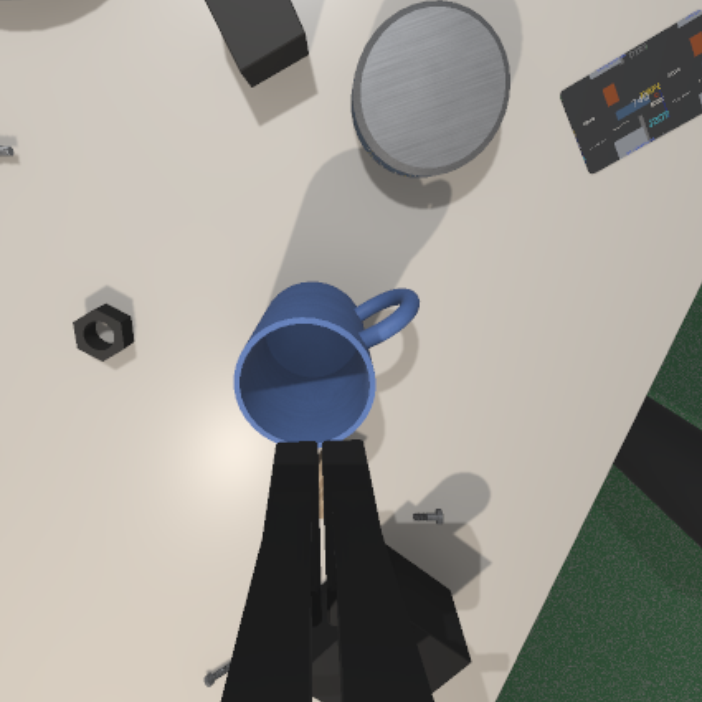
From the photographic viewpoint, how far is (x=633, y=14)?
10.71 inches

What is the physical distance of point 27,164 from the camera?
0.282 metres

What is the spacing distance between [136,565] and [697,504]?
0.497 meters

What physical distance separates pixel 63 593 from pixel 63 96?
390 mm

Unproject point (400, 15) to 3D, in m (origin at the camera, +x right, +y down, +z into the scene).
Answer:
(0.025, -0.172, 0.237)

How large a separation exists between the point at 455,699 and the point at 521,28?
0.540 metres

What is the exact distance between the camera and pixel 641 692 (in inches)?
24.53

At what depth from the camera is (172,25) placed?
0.262 m

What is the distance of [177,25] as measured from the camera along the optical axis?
10.32 inches

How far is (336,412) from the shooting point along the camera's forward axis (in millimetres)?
269

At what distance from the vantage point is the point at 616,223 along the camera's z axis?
309 millimetres

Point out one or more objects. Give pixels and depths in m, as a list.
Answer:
- card [645,93]: 0.285 m
- mug [314,362]: 0.327 m
- can [430,90]: 0.248 m
- bolt [430,517]: 0.367 m
- nut [94,341]: 0.311 m
- cube [258,20]: 0.231 m

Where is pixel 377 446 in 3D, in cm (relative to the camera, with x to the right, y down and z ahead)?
(1.9, 7.3, 35.5)

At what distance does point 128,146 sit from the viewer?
0.281 metres

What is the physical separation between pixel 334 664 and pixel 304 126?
368 mm
